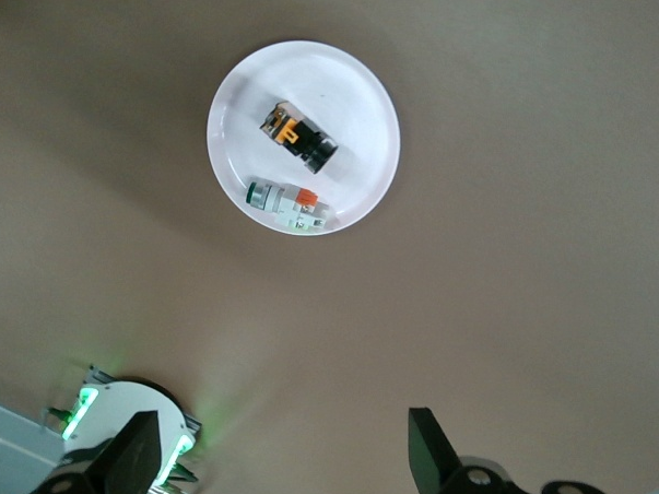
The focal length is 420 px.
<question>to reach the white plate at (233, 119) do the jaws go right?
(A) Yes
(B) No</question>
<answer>(B) No</answer>
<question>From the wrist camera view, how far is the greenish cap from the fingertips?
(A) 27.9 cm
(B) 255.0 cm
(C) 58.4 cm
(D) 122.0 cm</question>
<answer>(A) 27.9 cm</answer>
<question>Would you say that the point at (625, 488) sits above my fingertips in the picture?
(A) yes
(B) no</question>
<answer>(B) no</answer>
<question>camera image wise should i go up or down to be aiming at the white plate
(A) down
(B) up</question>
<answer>(B) up</answer>
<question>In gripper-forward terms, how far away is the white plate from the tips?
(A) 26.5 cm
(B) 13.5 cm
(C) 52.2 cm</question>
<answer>(A) 26.5 cm</answer>
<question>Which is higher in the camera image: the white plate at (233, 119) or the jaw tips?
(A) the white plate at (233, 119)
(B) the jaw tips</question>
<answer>(A) the white plate at (233, 119)</answer>
